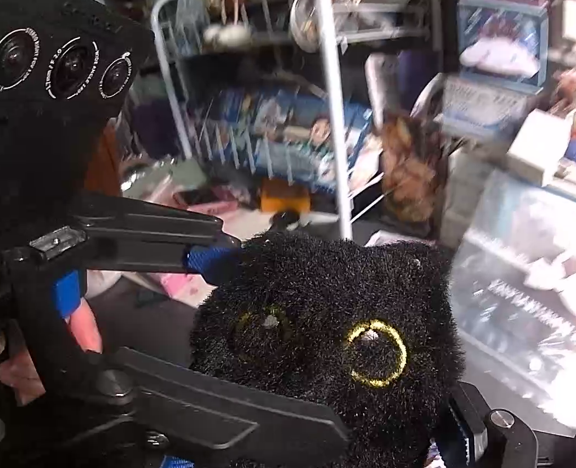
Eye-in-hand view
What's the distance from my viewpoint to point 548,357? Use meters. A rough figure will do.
0.22 m.
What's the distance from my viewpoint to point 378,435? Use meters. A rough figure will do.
0.07 m.
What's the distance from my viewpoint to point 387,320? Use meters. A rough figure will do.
0.09 m.
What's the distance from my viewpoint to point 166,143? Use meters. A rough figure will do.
0.63 m.
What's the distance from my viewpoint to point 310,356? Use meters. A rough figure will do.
0.08 m.
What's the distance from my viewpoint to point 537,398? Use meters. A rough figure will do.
0.21 m.
